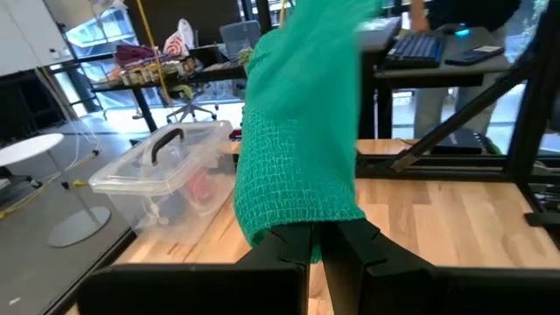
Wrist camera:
### Where along the depth axis is the spot at x=70, y=36, counting from the camera in inches? Number only.
157.6

### The spot at x=95, y=44 is how far from the camera in inches? Number only.
156.7

### From where the camera stands, is the spot at x=101, y=231 or the spot at x=261, y=143 closer?
spot at x=261, y=143

### Is the spot at x=438, y=58 less than 14 inches out from the lens?
Nope

### Which one is closer to the lens, the spot at x=481, y=162 or the spot at x=278, y=234, in this image?
spot at x=278, y=234

